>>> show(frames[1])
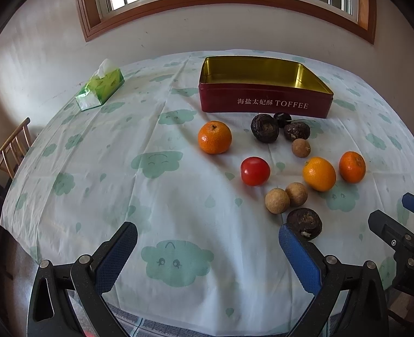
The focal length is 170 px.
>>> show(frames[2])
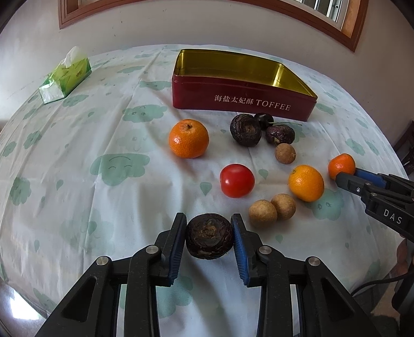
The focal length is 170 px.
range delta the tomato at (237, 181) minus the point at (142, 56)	-0.26 m
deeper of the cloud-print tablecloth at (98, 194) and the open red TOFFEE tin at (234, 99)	the open red TOFFEE tin
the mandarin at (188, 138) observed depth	0.15 m
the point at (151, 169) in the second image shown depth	0.16 m
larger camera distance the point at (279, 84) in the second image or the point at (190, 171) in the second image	the point at (279, 84) in the second image
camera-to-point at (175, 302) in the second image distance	0.09 m
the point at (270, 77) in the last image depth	0.34 m
